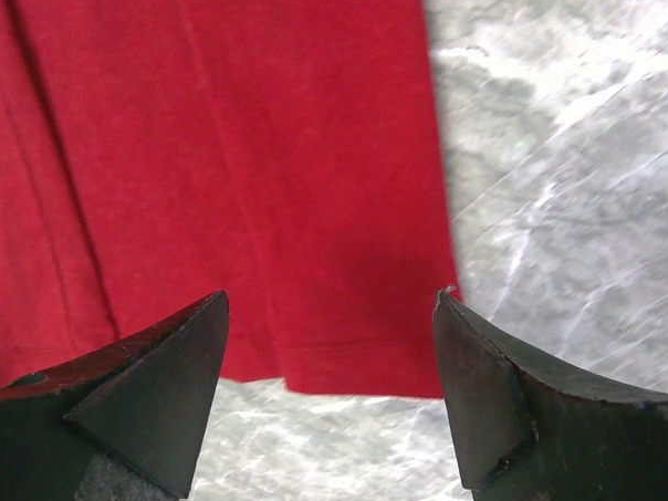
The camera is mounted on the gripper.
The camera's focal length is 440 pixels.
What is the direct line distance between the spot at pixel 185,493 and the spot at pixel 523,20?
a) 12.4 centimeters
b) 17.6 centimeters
b)
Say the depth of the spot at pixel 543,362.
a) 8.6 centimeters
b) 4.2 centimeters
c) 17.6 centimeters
a)
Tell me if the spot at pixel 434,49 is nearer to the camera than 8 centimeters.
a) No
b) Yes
a)
